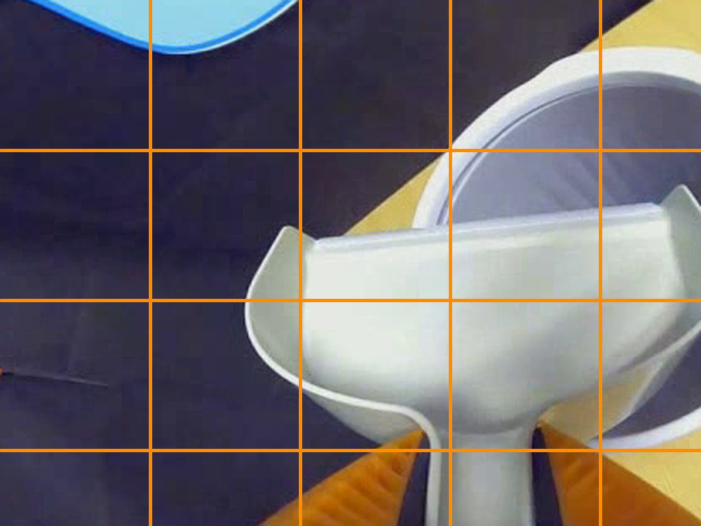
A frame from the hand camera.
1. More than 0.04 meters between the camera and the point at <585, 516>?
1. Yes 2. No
1
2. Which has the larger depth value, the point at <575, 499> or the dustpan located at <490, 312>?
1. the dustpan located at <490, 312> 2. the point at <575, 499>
1
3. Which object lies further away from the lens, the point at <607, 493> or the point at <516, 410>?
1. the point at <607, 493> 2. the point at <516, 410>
2
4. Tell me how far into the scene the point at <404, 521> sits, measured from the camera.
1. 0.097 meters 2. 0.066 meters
1
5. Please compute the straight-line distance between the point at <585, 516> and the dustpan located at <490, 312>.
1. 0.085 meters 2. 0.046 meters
1
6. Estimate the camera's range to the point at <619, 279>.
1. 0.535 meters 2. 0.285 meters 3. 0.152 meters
3
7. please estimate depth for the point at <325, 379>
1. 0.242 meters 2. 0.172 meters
2
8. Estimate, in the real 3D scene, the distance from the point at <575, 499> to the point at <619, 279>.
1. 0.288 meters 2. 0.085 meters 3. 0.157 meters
2
